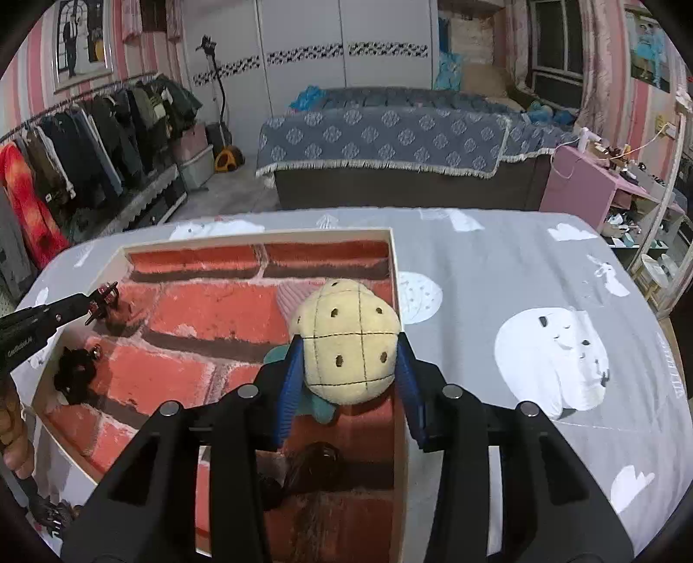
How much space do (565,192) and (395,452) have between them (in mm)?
1664

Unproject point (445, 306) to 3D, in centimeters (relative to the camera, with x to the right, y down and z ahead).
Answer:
(7.5, 2.3, 19.1)

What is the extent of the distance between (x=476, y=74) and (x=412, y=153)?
7.870ft

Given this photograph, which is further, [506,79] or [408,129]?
[506,79]

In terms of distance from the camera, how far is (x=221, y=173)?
2617 millimetres

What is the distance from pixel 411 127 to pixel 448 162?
10.53 inches

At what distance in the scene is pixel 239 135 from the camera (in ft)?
9.366

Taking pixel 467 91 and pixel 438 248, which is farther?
pixel 467 91

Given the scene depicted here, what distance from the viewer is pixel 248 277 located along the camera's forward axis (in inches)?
9.30

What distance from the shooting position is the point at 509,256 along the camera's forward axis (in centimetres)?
22.3

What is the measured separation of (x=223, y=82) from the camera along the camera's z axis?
7.731ft

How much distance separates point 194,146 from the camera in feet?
7.315

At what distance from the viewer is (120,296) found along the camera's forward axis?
233 mm

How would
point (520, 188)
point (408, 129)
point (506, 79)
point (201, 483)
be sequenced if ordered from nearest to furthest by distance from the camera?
point (201, 483)
point (408, 129)
point (520, 188)
point (506, 79)

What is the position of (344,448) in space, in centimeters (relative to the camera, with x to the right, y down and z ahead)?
(-0.1, 9.6, 12.7)

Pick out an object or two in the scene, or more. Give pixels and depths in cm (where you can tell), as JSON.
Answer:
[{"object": "plush toy", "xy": [348, 341], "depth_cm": 11.5}, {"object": "black scrunchie", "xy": [75, 379]}, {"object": "counter", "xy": [497, 277], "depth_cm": 20.6}, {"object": "tray", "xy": [393, 259], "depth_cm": 18.9}]

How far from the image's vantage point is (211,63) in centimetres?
215.1

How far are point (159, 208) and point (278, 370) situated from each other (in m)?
2.384
